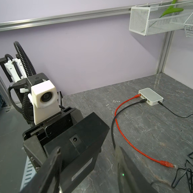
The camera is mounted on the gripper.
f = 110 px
Prompt: Tell the distance of the fingers tips to the box at pixel x=75, y=145. Report lengths in metres.
Response: Around 0.022 meters

